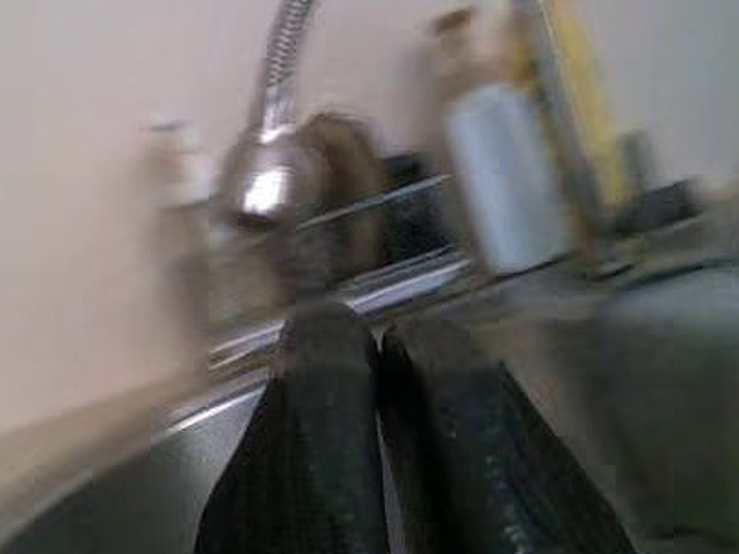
Operator: Looking at this photo, is pixel (607, 342) or pixel (478, 66) farther from where the picture was taken? Return JSON.
Robot: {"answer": "pixel (478, 66)"}
Operator: I'm trying to figure out if pixel (324, 384) or pixel (262, 149) is closer to the camera. Which? Return JSON.
Robot: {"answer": "pixel (324, 384)"}
Operator: From the camera, how far is pixel (718, 304)? [centimetres] Return JSON.
Robot: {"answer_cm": 35.8}
